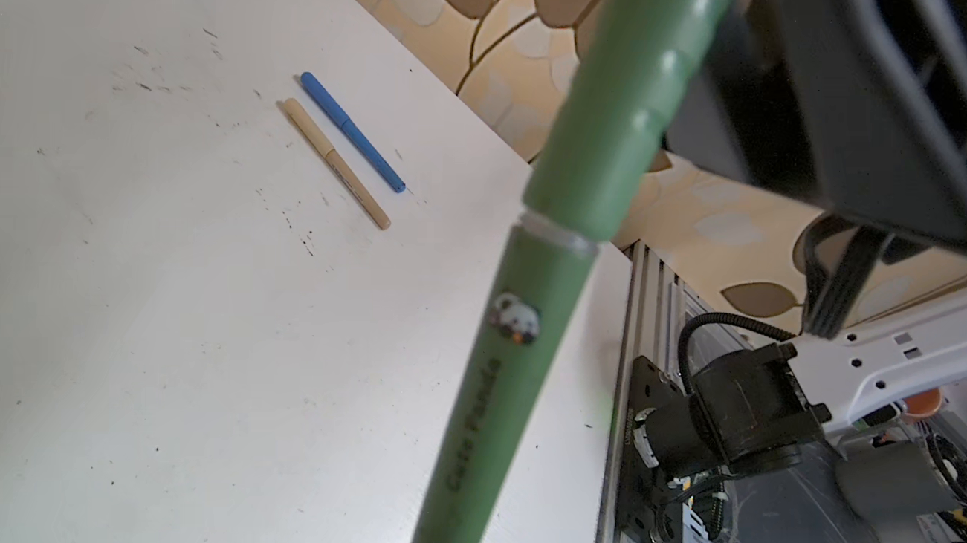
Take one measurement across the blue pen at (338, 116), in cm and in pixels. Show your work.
Real span ≈ 13.9 cm
Opposite edges: (302, 74), (402, 191)
Span in the image = sqrt((402 - 302)^2 + (191 - 74)^2) = 154 px
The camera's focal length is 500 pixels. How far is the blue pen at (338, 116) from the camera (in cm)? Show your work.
Distance = focal length * real span / span in the image = 500 * 13.9 / 154 = 45.1 cm
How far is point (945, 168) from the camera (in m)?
0.064
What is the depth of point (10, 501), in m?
0.230
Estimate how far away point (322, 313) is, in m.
0.367
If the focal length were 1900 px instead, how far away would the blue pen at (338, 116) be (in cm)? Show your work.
Distance = focal length * real span / span in the image = 1900 * 13.9 / 154 = 171.5 cm
